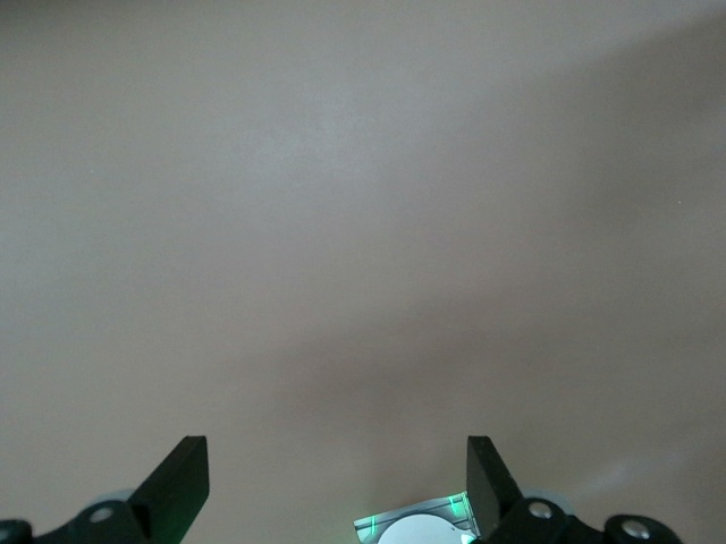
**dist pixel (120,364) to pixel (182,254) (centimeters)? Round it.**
20 centimeters

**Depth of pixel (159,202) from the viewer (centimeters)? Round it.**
62 centimeters

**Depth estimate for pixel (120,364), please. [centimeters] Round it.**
66 centimeters

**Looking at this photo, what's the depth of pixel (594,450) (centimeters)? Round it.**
70 centimeters

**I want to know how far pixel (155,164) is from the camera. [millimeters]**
613 millimeters

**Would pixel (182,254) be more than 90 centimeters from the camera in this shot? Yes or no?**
no

